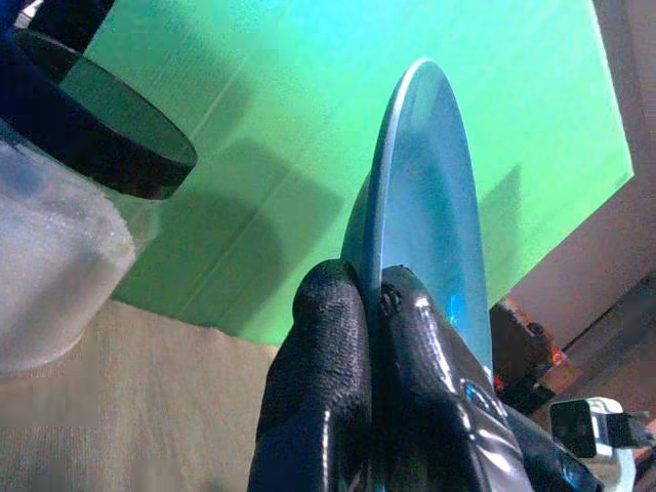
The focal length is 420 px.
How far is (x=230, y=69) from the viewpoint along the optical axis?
0.28 metres

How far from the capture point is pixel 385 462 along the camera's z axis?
0.211 ft

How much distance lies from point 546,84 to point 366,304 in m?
0.44

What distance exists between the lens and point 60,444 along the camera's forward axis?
0.24m

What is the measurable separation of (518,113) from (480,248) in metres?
0.25

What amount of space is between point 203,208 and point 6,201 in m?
0.15

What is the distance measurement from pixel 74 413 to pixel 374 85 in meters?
0.31

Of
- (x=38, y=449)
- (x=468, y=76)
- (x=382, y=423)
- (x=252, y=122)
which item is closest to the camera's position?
(x=382, y=423)

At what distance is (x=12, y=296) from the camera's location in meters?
0.20

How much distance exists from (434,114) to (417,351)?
0.455ft

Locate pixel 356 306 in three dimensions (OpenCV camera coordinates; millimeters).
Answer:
(4, 11, 72)

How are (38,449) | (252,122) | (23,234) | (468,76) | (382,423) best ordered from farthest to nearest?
1. (468,76)
2. (252,122)
3. (38,449)
4. (23,234)
5. (382,423)

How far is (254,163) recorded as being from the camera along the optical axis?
33.0 centimetres

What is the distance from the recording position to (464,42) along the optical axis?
349 mm

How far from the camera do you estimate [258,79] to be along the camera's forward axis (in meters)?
0.29

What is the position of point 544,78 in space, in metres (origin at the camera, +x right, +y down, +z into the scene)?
(0.212, -0.166, 0.412)

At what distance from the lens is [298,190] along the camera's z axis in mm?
362

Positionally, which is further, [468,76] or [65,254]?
[468,76]

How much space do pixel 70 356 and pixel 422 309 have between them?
0.30 meters

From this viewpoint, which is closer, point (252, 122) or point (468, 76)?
point (252, 122)

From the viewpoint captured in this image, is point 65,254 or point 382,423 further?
point 65,254

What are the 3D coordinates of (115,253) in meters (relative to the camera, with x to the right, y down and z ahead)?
(-0.115, 0.004, 0.221)

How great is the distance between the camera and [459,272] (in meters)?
0.24
